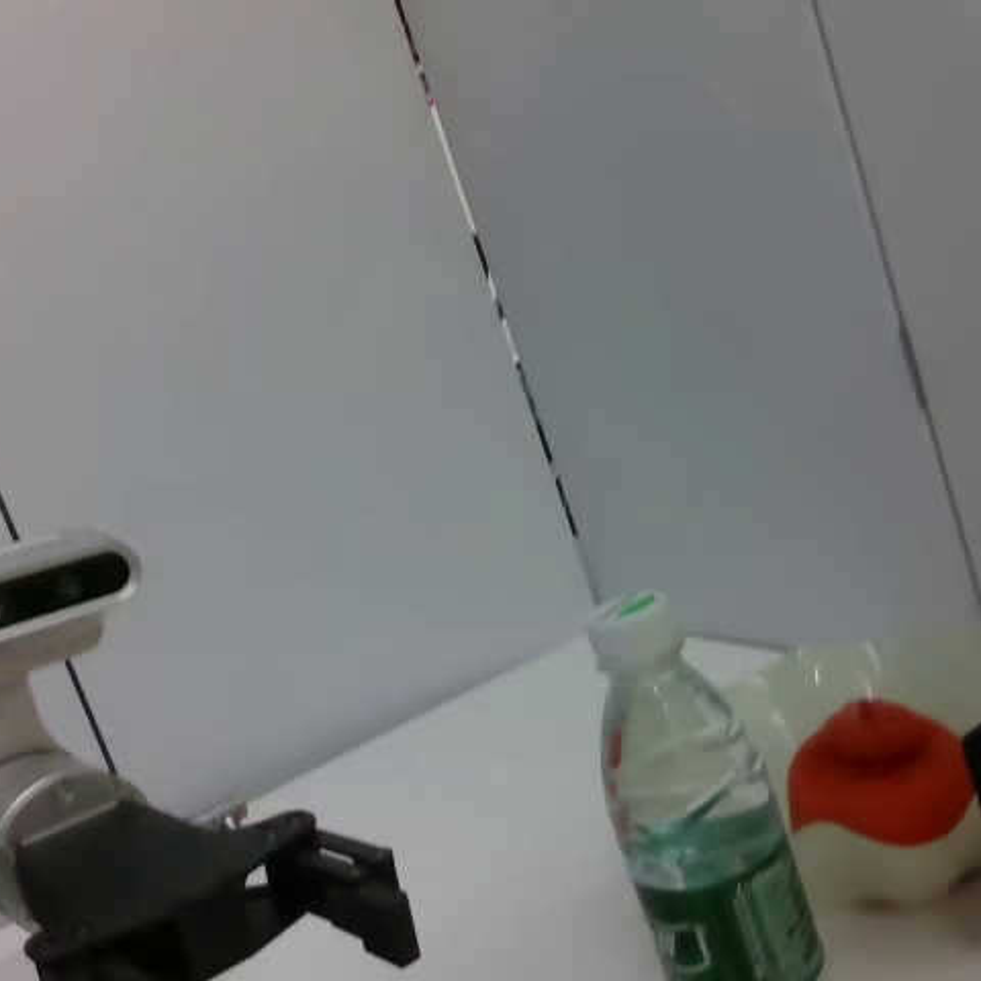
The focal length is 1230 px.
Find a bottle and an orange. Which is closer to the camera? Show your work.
Bottle: pixel (695, 838), depth ≈ 42.9 cm
Orange: pixel (879, 767), depth ≈ 54.0 cm
Depths: 42.9 < 54.0
Answer: bottle
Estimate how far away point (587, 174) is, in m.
0.843
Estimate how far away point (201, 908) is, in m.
0.350
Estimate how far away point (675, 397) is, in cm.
85.4
